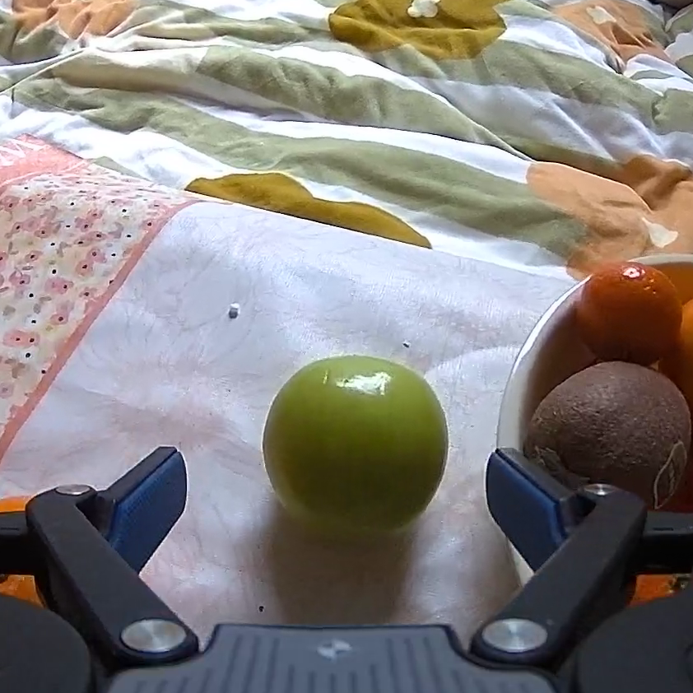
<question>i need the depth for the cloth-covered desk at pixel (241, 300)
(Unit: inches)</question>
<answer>10.1 in</answer>
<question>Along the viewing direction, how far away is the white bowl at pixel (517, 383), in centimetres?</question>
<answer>18.6 cm</answer>
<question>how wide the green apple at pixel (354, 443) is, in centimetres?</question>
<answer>5.4 cm</answer>
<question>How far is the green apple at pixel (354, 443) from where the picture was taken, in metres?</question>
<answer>0.165 m</answer>
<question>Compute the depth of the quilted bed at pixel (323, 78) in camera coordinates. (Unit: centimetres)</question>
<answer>70.9 cm</answer>
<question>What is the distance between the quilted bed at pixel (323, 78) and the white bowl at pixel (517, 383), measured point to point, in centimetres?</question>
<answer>60.9 cm</answer>
